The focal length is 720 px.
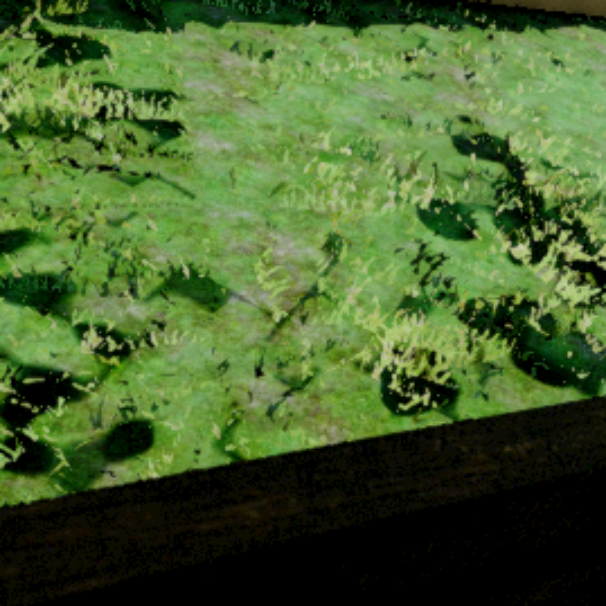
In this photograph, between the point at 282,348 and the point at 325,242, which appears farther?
the point at 325,242

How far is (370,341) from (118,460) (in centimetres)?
125

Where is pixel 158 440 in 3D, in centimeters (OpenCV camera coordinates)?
(-55, 54, 316)

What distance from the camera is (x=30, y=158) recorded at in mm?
3966

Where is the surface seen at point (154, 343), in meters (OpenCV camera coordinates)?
(-0.62, 0.16, 3.44)

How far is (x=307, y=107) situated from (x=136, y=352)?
2222 mm

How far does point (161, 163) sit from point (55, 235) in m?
0.76

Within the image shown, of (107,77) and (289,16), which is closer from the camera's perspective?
(107,77)

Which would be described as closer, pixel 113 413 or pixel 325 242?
pixel 113 413

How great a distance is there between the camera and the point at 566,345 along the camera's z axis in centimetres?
380

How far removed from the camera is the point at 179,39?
16.7 ft

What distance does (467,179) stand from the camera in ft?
14.7

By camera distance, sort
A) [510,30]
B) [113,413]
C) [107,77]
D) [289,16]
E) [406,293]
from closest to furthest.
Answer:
[113,413] < [406,293] < [107,77] < [289,16] < [510,30]

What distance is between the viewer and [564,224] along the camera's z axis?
14.7 feet

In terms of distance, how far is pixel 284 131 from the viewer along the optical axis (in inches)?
182

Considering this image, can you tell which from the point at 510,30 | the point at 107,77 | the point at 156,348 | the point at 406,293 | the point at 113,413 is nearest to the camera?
the point at 113,413

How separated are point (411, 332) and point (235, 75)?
2320 millimetres

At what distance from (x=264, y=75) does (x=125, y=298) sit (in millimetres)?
2155

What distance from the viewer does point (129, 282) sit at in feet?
11.7

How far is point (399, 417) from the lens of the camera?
3.37m

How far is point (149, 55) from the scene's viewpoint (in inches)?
193

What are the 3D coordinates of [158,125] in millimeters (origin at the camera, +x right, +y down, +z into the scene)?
(-819, -1078, 4459)

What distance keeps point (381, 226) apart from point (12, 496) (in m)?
2.25
